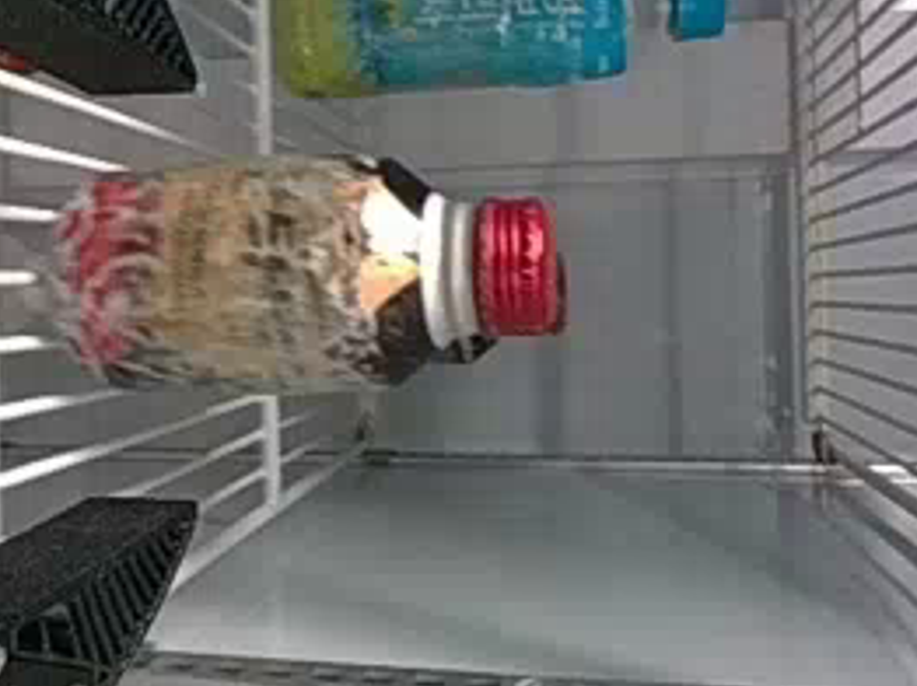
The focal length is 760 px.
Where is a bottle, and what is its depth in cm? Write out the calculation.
Position in the image: (264, 274)
Opposite edges: (50, 276), (561, 276)
Size in pixels = 561 - 50 = 511 px
Real size ~ 13.3 cm
Depth = focal length * real size / size in pixels = 760 * 13.3 / 511 = 19.8 cm
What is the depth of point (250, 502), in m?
0.377
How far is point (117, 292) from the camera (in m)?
0.193
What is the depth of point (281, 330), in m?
0.189
